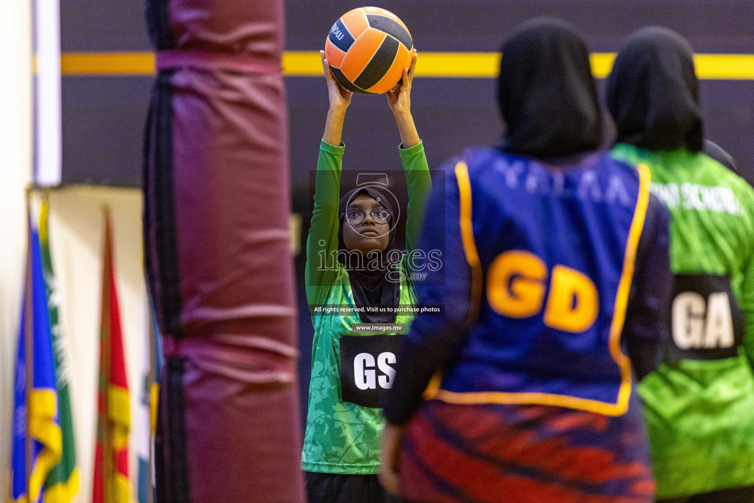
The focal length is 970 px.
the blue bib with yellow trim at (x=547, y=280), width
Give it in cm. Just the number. 32
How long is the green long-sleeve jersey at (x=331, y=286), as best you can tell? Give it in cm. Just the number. 85
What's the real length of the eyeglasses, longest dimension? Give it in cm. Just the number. 14
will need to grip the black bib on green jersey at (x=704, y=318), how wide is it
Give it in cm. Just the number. 17
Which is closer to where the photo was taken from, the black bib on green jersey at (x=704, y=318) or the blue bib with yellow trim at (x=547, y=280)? blue bib with yellow trim
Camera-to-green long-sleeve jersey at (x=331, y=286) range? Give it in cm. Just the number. 264
